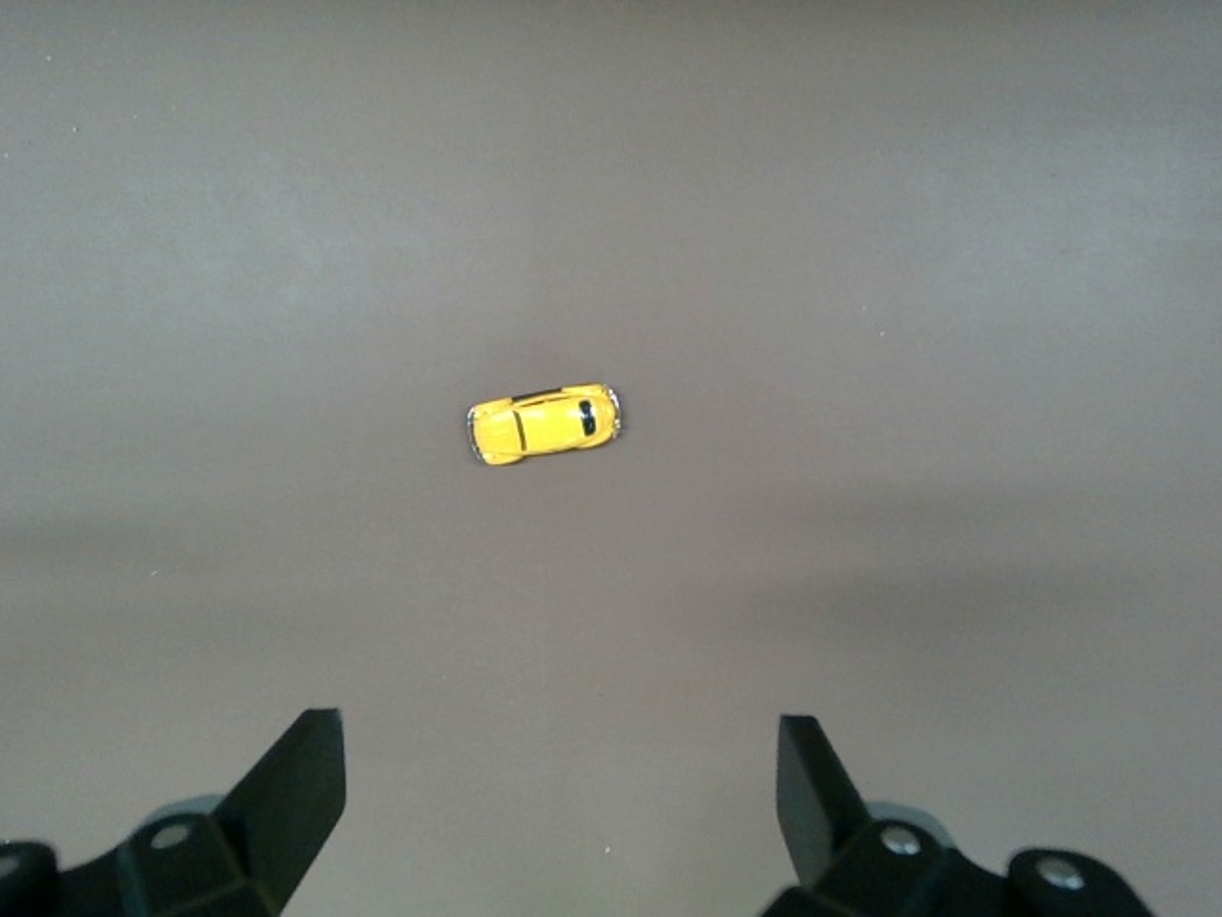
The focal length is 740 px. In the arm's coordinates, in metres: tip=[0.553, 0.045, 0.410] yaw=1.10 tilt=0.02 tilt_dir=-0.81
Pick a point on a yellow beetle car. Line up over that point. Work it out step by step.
Yellow beetle car: pixel (520, 428)
Where the gripper would land: (600, 465)
Offset right in the picture ≈ -0.057 m
Offset up in the picture ≈ 0.032 m
Picture right, in the arm's axes = (cos(yaw), sin(yaw)) = (cos(1.10), sin(1.10)) = (0.454, 0.891)
Picture up, in the arm's axes = (-sin(yaw), cos(yaw)) = (-0.891, 0.454)
Move = offset right × picture right + offset up × picture up = -0.057 × (0.454, 0.891) + 0.032 × (-0.891, 0.454) = (-0.054, -0.036) m
New position = tip + move = (0.553, 0.045) + (-0.054, -0.036) = (0.499, 0.009) m
Length of the move = √((-0.054)² + (-0.036)²) = 0.065 m
Lined up before moving (within 0.02 m)? 0.065 ≥ 0.02, so no
